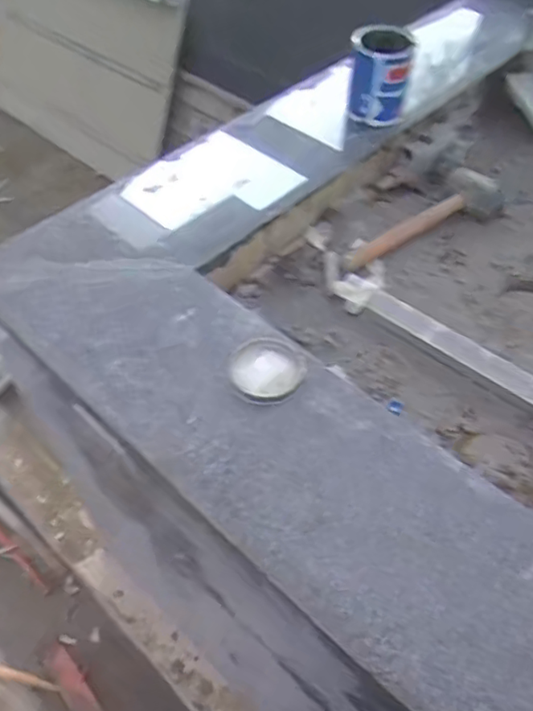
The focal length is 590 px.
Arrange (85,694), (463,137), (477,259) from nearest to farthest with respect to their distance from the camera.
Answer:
(477,259) < (463,137) < (85,694)

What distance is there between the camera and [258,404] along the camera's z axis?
2.154 feet

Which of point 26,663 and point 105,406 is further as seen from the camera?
point 26,663

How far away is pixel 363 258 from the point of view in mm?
984

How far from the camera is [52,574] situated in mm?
1763

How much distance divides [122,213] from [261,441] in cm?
45.5

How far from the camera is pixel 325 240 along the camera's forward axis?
1.008m

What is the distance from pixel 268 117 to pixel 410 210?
1.414 ft

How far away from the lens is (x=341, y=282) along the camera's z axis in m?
0.894

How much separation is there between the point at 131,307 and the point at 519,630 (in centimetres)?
55.8

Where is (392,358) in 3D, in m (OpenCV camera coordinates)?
(0.181, 0.004, 0.846)

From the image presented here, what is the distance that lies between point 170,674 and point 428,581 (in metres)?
1.114

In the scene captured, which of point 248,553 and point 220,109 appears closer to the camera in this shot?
point 248,553

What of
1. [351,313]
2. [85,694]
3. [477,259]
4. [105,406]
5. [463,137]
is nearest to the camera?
[105,406]

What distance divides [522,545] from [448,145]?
2.752 feet

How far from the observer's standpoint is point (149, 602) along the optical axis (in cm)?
148.5

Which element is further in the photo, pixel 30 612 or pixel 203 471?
pixel 30 612

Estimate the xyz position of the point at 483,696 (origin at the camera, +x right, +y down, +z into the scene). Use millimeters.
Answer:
(177, 278, 476)

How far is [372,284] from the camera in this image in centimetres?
91.3

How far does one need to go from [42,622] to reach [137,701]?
366mm

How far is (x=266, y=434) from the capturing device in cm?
63.9

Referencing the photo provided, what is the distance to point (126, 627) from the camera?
1511 millimetres

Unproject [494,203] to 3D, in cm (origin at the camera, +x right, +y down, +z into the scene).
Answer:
(41.0, -27.2, 106.8)
